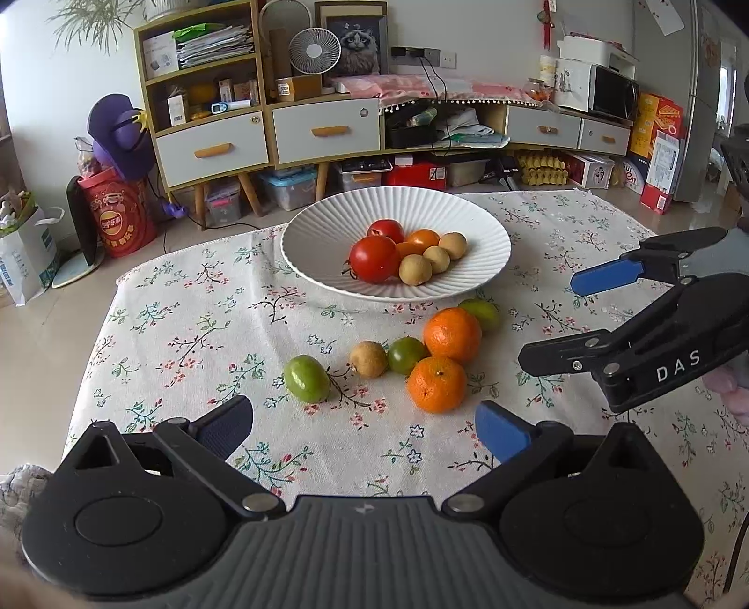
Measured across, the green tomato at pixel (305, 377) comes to 34 millimetres.
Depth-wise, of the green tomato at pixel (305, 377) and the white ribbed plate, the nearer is the green tomato.
